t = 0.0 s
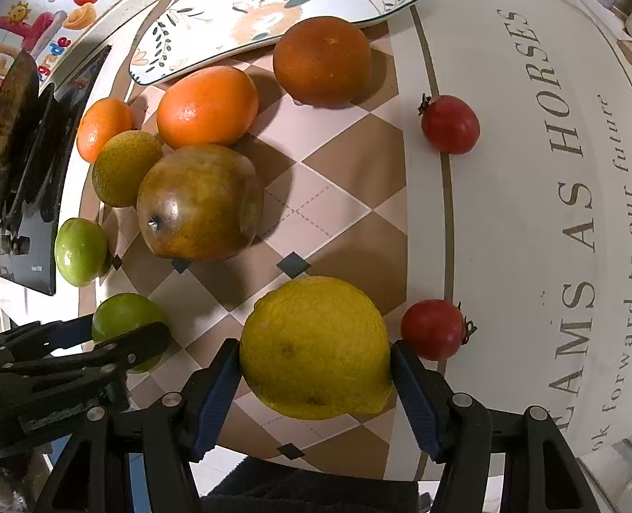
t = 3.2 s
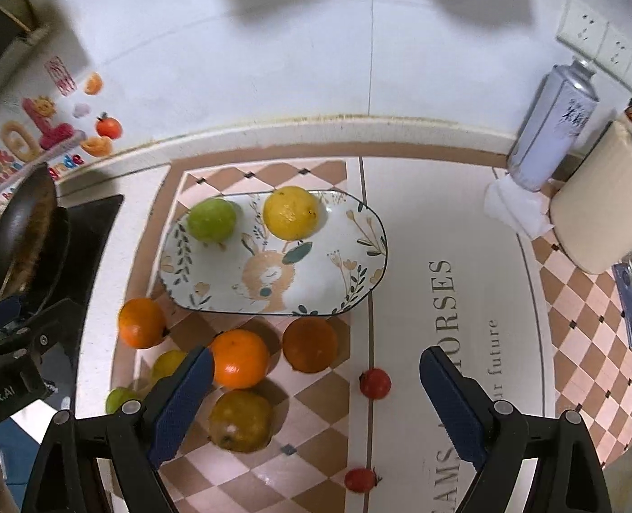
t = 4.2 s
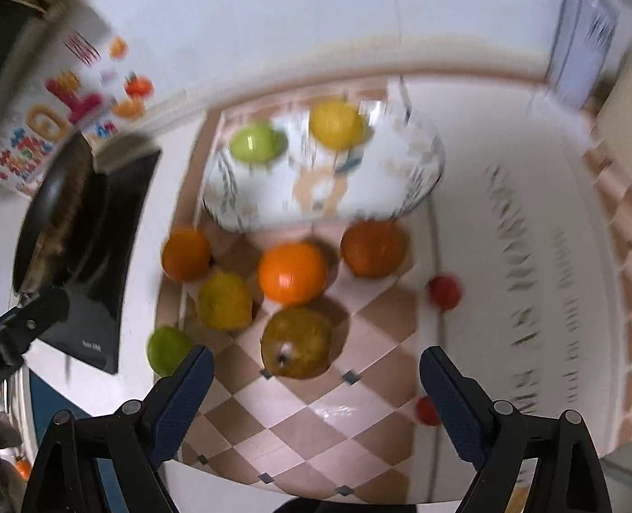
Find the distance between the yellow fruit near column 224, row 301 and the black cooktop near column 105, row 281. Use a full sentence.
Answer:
A straight line from the yellow fruit near column 224, row 301 to the black cooktop near column 105, row 281 would be 29.8 cm long.
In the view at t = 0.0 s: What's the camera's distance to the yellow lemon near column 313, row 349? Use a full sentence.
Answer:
The yellow lemon near column 313, row 349 appears at a camera distance of 9.1 cm.
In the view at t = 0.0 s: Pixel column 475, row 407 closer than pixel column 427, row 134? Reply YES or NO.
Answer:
YES.
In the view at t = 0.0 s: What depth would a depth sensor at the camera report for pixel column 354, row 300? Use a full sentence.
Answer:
The camera sees pixel column 354, row 300 at a depth of 10.2 cm.
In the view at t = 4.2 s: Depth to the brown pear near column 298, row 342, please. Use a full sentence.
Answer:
Relative to the camera, the brown pear near column 298, row 342 sits at a depth of 20.8 cm.
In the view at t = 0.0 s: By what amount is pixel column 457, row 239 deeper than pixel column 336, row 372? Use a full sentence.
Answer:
The camera's distance to pixel column 457, row 239 is greater than its distance to pixel column 336, row 372 by 3.4 cm.
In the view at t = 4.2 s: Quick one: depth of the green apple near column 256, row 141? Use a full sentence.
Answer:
Relative to the camera, the green apple near column 256, row 141 sits at a depth of 29.8 cm.
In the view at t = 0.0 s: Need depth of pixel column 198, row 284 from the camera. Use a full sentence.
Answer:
Pixel column 198, row 284 lies at roughly 16.2 cm from the camera.
